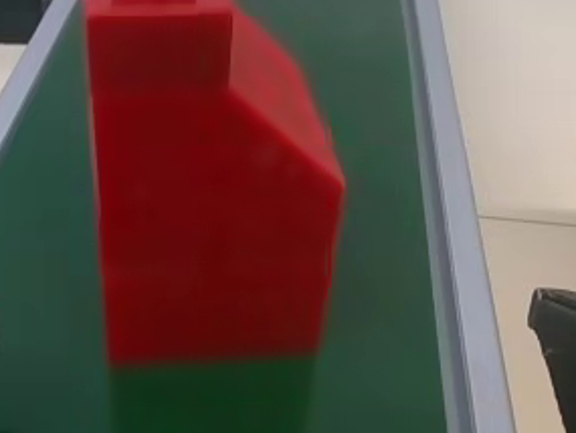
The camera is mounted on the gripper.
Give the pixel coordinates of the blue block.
Not in the image
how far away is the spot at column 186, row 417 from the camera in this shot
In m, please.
0.111
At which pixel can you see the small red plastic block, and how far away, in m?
column 201, row 120, 0.096 m
